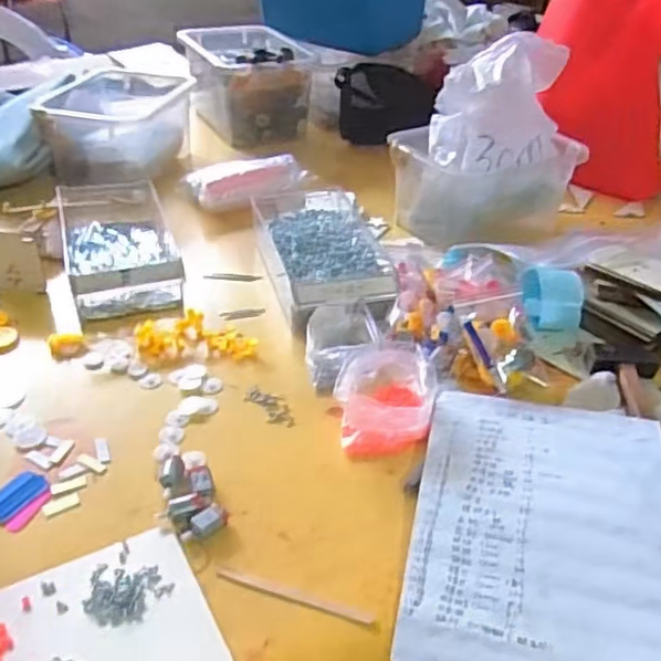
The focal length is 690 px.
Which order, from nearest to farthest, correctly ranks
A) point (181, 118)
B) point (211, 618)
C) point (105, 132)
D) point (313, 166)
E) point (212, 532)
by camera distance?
1. point (211, 618)
2. point (212, 532)
3. point (105, 132)
4. point (181, 118)
5. point (313, 166)

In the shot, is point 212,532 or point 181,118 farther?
point 181,118

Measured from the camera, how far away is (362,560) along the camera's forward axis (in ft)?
1.737

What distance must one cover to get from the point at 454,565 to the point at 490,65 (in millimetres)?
634

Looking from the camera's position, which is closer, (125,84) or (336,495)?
(336,495)

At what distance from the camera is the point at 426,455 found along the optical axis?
2.001 feet

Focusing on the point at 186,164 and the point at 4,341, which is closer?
the point at 4,341

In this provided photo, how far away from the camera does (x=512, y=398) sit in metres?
0.679

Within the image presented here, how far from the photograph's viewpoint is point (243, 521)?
0.558m

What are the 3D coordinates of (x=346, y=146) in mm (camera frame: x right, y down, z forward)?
(31, -351, 1314)

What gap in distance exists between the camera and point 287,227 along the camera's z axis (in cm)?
89.1

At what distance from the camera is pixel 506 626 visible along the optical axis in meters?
0.487

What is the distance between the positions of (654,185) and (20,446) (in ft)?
3.458

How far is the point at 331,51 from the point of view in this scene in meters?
1.310

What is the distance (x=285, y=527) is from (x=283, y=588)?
5.6 cm

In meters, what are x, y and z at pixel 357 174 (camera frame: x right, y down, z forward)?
(0.050, -0.291, 1.284)

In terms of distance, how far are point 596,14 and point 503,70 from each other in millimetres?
224

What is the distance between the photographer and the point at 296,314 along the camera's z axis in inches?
29.09

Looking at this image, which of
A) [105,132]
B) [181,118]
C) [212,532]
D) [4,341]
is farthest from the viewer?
[181,118]

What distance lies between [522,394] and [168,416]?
35.1 cm

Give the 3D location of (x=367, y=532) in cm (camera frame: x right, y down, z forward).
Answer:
(3.0, 16.2, 55.2)

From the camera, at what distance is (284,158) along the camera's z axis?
1.064m

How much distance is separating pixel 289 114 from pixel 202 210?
1.230 feet
